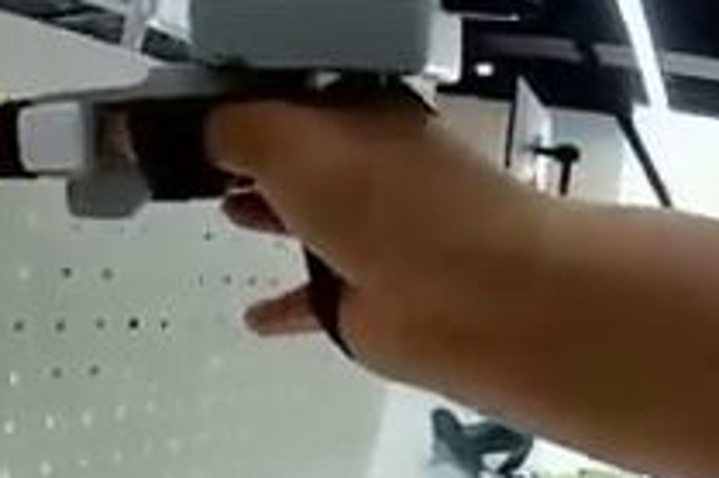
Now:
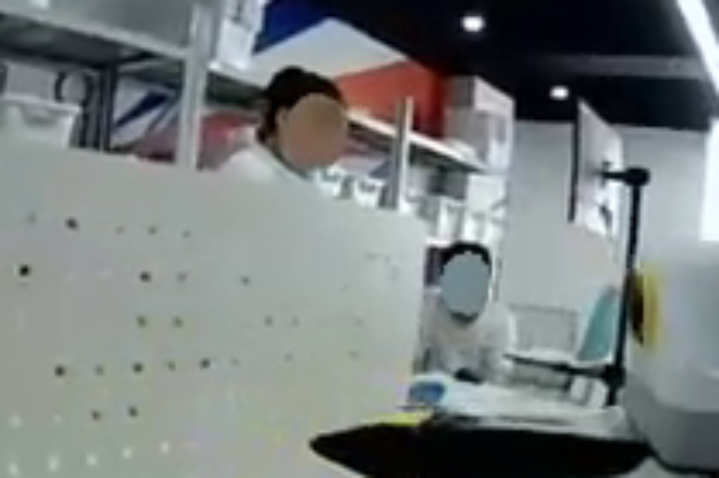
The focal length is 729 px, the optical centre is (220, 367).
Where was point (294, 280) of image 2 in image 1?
hidden
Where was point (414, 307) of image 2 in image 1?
hidden
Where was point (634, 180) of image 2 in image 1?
[565, 157]
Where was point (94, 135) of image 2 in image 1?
hidden
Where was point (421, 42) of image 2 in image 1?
hidden
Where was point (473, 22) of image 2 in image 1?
out of view
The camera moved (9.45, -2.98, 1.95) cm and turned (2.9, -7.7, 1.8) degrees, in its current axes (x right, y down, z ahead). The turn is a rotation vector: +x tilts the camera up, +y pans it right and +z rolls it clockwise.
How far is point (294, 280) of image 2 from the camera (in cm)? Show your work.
In image 1: hidden, so can't triangulate
Depth by eye ≈ 49.2 cm
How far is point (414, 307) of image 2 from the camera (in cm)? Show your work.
In image 1: hidden, so can't triangulate
Depth by eye ≈ 60.7 cm
